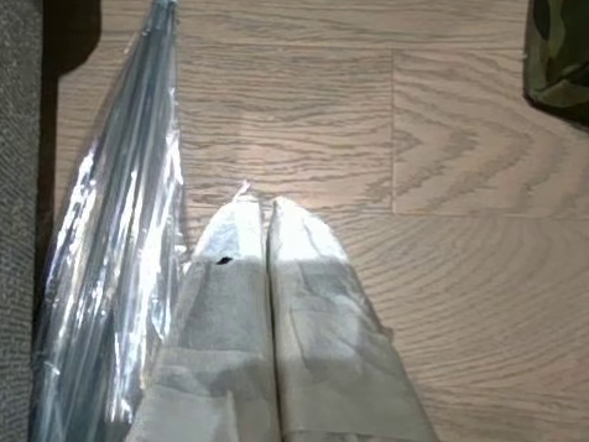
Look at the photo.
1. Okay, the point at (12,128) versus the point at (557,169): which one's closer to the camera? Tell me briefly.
The point at (12,128), I think.
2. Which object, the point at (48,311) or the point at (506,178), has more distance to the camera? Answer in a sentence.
The point at (506,178) is farther.
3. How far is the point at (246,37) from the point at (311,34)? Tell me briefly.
~5 centimeters
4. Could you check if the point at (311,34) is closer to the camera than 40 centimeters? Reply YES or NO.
NO
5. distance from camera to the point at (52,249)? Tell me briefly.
59 centimeters or so.
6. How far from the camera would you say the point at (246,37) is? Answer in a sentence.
It's about 66 centimeters away.
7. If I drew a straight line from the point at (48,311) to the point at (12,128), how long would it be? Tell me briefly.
Roughly 18 centimeters.
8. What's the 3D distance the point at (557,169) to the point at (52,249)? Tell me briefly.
Best guess: 40 centimeters.
